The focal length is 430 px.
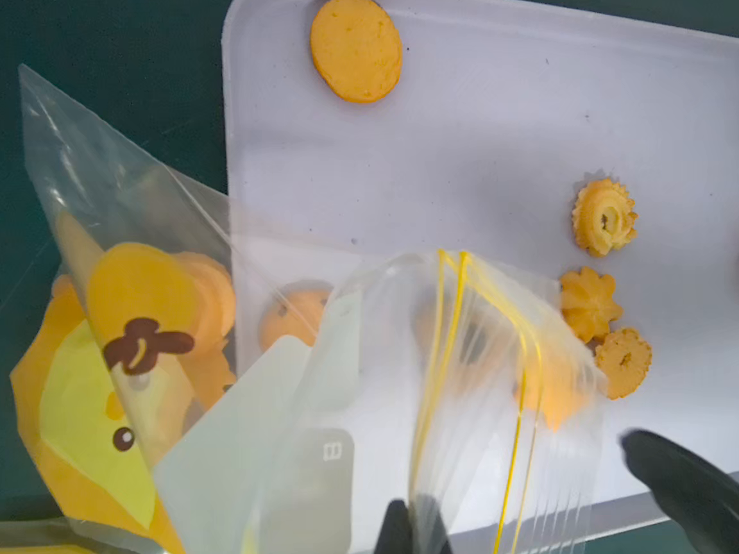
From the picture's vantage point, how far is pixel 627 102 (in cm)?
23.1

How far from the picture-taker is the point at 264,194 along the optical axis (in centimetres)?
19.6

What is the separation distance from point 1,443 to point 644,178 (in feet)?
1.078

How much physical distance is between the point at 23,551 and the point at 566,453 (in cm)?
25.2

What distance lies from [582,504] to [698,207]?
181mm

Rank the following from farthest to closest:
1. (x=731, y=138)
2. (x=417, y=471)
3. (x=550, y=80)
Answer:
(x=731, y=138), (x=550, y=80), (x=417, y=471)

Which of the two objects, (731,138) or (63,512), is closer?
(63,512)

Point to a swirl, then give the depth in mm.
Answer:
[604, 217], 230 mm

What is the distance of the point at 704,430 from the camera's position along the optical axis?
0.257m

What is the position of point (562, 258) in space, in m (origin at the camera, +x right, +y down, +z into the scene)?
(0.107, -0.010, 0.229)

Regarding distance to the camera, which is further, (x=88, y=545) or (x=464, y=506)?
(x=464, y=506)

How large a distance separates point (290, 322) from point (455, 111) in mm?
123

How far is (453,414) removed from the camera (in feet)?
0.345

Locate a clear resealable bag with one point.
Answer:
[467, 381]

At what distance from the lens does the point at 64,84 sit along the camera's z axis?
18.1cm

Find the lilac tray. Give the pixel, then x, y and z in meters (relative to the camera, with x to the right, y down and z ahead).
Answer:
(467,134), at (0.050, -0.066, 0.213)

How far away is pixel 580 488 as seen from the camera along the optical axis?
0.239 m

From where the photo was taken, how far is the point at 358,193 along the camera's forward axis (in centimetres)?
20.4

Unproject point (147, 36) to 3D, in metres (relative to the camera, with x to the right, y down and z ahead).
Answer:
(-0.088, -0.090, 0.185)

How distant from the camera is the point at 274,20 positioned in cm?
19.2
